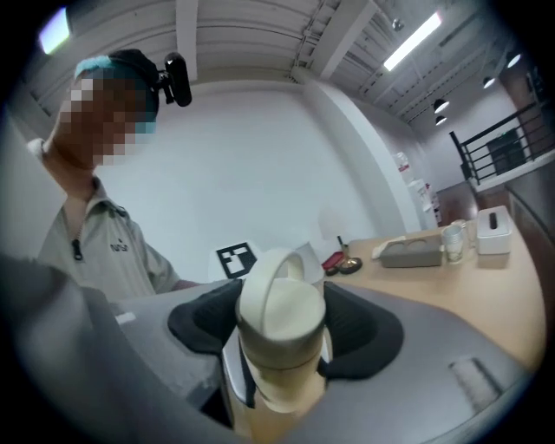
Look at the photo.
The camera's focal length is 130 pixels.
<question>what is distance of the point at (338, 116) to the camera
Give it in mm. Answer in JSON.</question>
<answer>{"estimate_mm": 1055}</answer>
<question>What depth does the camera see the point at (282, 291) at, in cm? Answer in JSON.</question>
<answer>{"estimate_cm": 8.6}</answer>
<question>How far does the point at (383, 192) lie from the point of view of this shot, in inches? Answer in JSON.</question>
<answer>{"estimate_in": 39.7}</answer>
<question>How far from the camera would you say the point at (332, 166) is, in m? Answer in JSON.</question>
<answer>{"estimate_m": 1.082}</answer>
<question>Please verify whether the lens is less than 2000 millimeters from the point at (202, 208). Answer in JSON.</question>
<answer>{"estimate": true}</answer>
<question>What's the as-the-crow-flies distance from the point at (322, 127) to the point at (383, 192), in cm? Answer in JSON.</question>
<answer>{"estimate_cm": 90.5}</answer>
